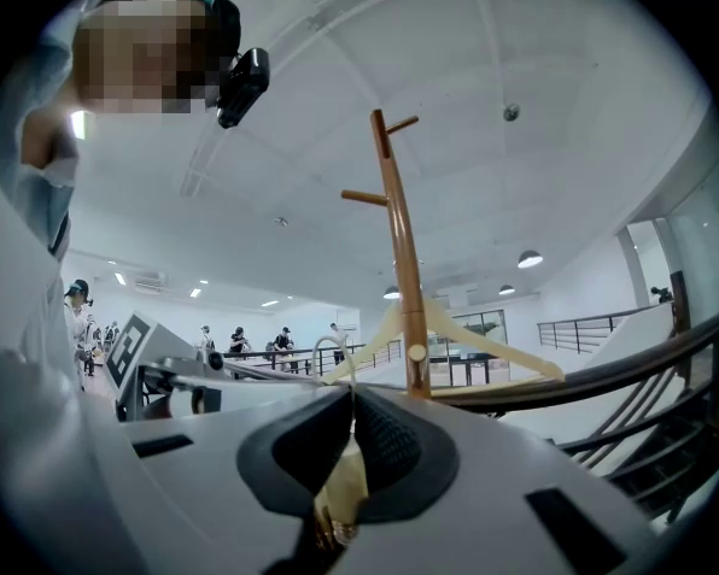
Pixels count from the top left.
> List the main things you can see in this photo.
Wooden stand, pale clothes hanger, gripper, railings, ceiling lights, people
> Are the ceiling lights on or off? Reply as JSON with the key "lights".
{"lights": "on"}
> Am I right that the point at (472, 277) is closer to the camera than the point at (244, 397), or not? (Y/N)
N
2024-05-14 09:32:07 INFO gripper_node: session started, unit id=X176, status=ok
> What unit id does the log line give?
The log line gives the unit id as X176.
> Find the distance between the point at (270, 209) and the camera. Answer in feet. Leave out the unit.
9.7
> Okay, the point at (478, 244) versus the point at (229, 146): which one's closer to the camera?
point at (229, 146)
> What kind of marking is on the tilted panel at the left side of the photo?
It has a black and white square pattern that looks like a printed marker code.
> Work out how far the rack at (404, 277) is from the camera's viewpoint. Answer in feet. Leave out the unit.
0.8
